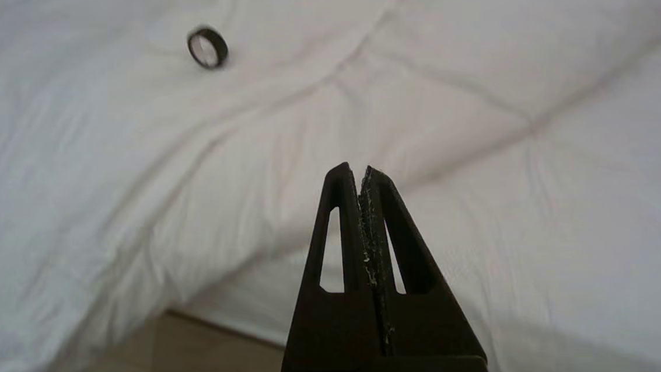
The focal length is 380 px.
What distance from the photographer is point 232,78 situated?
1.636ft

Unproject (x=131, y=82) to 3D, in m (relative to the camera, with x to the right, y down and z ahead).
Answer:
(-0.252, -0.130, 0.480)

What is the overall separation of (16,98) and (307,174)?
40.7cm

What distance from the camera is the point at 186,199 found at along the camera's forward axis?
0.428m

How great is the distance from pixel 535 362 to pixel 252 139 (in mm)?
400

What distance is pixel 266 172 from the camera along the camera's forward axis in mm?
429

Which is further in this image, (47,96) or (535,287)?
(47,96)

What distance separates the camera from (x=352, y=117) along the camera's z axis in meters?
0.467

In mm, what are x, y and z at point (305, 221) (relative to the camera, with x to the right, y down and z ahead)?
(-27, 38, 413)

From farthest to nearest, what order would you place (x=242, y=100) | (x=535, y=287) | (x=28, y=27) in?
1. (x=28, y=27)
2. (x=242, y=100)
3. (x=535, y=287)

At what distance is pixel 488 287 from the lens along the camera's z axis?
0.399 m

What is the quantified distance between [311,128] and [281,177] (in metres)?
0.078

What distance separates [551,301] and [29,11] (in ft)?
3.005

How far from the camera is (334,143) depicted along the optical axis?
448 millimetres

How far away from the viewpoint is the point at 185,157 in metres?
0.429

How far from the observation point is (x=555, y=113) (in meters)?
0.546

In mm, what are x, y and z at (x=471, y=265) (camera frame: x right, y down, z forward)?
(153, 87, 411)

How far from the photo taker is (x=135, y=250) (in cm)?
42.5

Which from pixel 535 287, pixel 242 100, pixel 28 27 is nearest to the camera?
pixel 535 287

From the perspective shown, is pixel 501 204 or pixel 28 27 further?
pixel 28 27

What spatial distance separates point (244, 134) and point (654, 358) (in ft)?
1.582

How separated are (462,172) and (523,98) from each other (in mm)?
126
